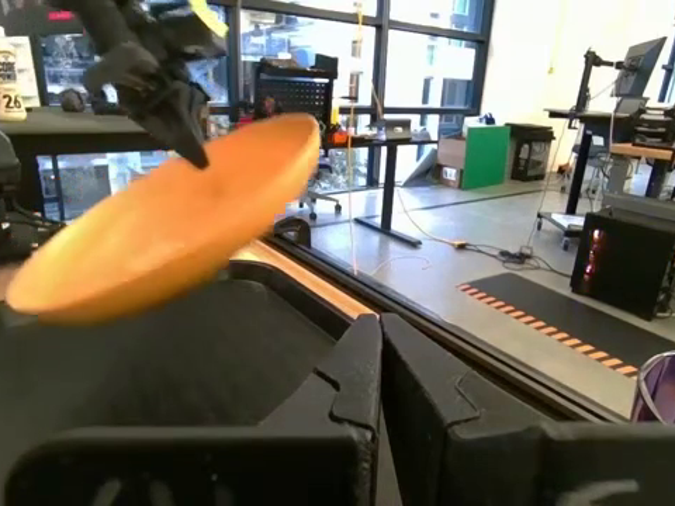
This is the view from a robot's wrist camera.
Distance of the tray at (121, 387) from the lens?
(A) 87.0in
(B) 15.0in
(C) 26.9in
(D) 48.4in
(B) 15.0in
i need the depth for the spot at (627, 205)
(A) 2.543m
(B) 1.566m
(A) 2.543m
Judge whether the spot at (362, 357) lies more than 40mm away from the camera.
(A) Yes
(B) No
(A) Yes
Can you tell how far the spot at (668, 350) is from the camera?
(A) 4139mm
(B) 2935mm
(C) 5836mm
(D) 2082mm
(D) 2082mm
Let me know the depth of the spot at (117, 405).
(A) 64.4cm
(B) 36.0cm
(B) 36.0cm
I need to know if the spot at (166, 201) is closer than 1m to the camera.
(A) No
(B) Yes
(B) Yes
